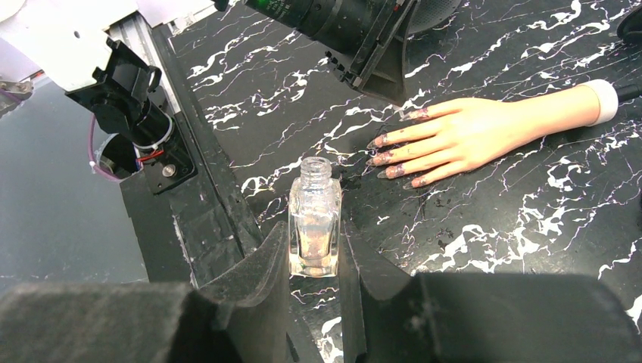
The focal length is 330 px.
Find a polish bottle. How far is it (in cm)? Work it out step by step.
Position in the image: (315, 192)
Endpoints: (310, 276), (317, 157)
Span in the image = √((317 - 310)² + (276 - 157)²) = 119 px
Physical span ≈ 4.9 cm
Distance from the camera = focal length · physical span / span in the image = 330 · 4.9 / 119 = 13.6 cm
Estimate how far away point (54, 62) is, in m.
0.338
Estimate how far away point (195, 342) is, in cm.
4.1
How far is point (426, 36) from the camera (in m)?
0.482
